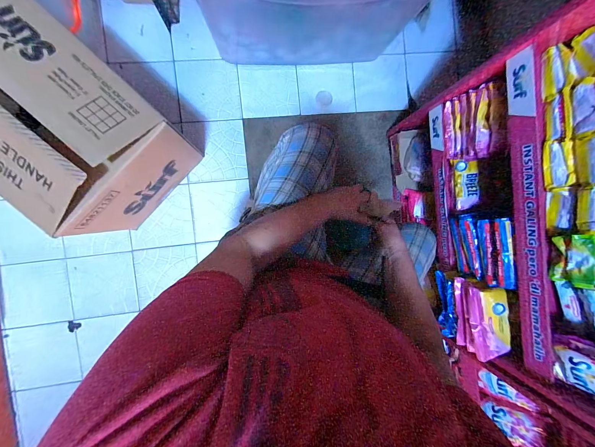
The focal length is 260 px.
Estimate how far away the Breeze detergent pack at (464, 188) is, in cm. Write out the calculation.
Edges: (464, 159), (467, 209)
Real span: about 12.3 cm
Apparent span = sqrt((467 - 464)^2 + (209 - 159)^2) = 50 px
Distance from the camera = focal length * real span / apparent span = 260 * 12.3 / 50 = 64.0 cm
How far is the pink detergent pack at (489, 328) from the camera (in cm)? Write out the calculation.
Edges: (485, 289), (491, 360)
Real span: about 15.2 cm
Apparent span = sqrt((491 - 485)^2 + (360 - 289)^2) = 71 px
Distance from the camera = focal length * real span / apparent span = 260 * 15.2 / 71 = 55.7 cm
